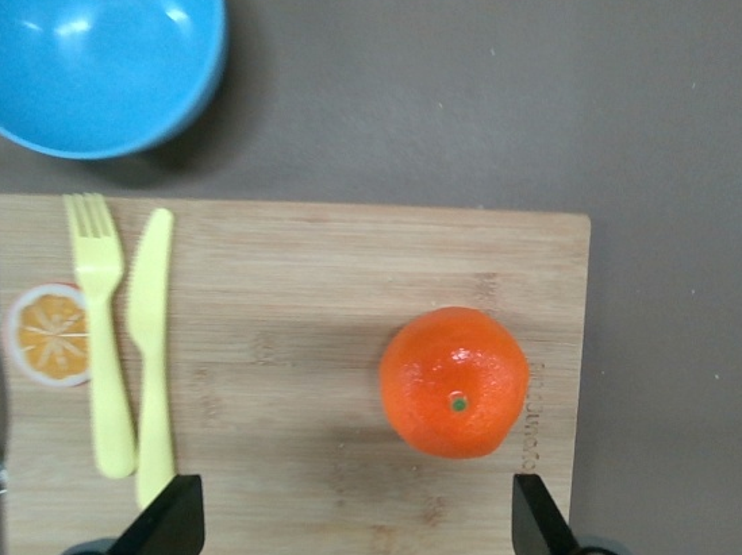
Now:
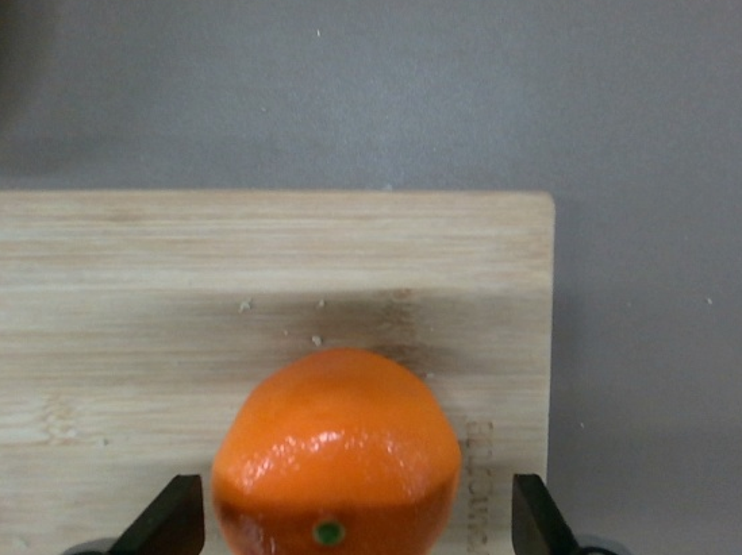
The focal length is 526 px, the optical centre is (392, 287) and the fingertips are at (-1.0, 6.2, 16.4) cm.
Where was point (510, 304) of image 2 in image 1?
[559, 286]
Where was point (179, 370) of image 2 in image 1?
[343, 319]
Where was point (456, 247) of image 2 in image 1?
[526, 247]
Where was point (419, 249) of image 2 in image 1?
[502, 247]
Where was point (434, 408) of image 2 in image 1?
[515, 344]
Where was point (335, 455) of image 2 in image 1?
[464, 361]
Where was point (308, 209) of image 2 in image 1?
[433, 219]
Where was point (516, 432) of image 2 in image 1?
[560, 371]
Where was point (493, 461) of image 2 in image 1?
[544, 390]
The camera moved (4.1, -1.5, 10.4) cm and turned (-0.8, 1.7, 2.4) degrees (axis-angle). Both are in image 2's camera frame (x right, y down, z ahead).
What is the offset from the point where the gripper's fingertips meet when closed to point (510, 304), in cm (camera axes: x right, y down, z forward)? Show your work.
In image 1: (559, 286)
Lens distortion: small
Corrected for the turn = (559, 286) rotated by (0.8, -1.7, -2.4) degrees = (542, 272)
Shift in x = 542 - 510 = 32 px
Pixels from centre = 542 - 392 = 150 px
Depth = (focal length * move right - pixels from centre * move ahead) / shift = (526 * 4.1 - 150 * 10.4) / 32 = (2156.6 - 1560) / 32 = 596.6 / 32 = 18.6 cm
Right of the camera = (x - centre x) * depth / focal length = (510 - 392) * 18.6 / 526 = 4.2 cm
Down from the camera = (y - centre y) * depth / focal length = (304 - 287) * 18.6 / 526 = 0.6 cm
From the fingertips = (right, down, depth) - fingertips = (4.2, 0.6, 18.6) - (-1.0, 6.2, 16.4) = (5.2, -5.6, 2.2) cm
Between the fingers? no
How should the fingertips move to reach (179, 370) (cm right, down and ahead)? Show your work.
In image 1: (343, 319)
Lens distortion: small
Corrected for the turn = (343, 319) rotated by (0.8, -1.7, -2.4) degrees = (328, 314)
Shift in x = 328 - 179 = 149 px
Pixels from centre = 328 - 392 = -64 px
Depth = (focal length * move right - pixels from centre * move ahead) / shift = (526 * 4.1 - (-64) * 10.4) / 149 = (2156.6 - (-665.6)) / 149 = 2822.2 / 149 = 18.9 cm
Right of the camera = (x - centre x) * depth / focal length = (179 - 392) * 18.9 / 526 = -7.7 cm
Down from the camera = (y - centre y) * depth / focal length = (370 - 287) * 18.9 / 526 = 3.0 cm
From the fingertips = (right, down, depth) - fingertips = (-7.7, 3.0, 18.9) - (-1.0, 6.2, 16.4) = (-6.7, -3.2, 2.5) cm
Between the fingers? no
